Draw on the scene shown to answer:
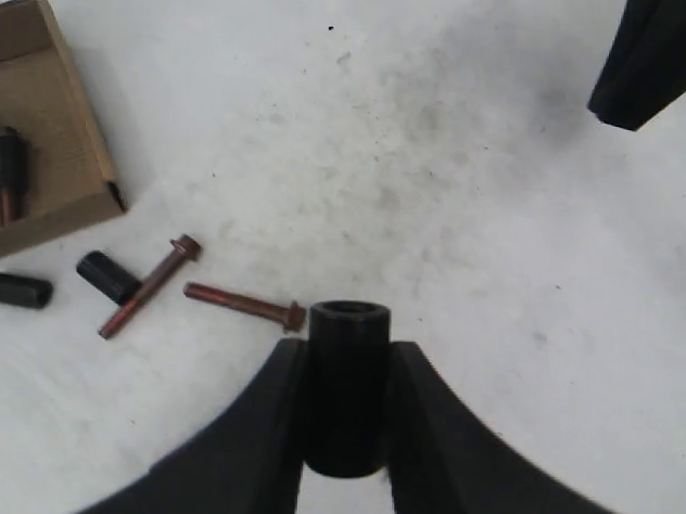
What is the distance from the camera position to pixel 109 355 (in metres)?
0.328

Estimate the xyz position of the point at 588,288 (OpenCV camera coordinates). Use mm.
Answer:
(163, 21, 360)

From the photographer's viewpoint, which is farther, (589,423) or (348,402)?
(589,423)

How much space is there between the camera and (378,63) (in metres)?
0.426

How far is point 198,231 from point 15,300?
0.113m

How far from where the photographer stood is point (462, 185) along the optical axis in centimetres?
38.6

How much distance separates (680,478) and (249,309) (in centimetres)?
27.1

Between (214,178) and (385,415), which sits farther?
(214,178)

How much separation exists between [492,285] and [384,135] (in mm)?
137

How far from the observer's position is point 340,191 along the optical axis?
38.0 centimetres

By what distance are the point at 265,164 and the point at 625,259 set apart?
0.850 feet

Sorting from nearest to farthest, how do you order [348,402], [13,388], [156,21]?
[348,402] < [13,388] < [156,21]

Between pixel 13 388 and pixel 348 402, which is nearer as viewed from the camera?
pixel 348 402

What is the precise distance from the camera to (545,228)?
0.376 m

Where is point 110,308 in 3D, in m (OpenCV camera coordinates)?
(-0.146, 0.032, 0.339)

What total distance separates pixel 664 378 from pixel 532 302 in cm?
9.0

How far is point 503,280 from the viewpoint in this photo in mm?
359

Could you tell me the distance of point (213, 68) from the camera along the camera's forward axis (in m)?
0.417

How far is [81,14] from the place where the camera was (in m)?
0.432

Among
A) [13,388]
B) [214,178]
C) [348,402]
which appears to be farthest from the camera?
[214,178]

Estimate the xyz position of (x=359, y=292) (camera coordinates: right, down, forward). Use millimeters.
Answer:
(11, 23, 352)

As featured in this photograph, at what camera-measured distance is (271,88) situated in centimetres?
41.2

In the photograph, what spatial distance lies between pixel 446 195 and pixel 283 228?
0.119m
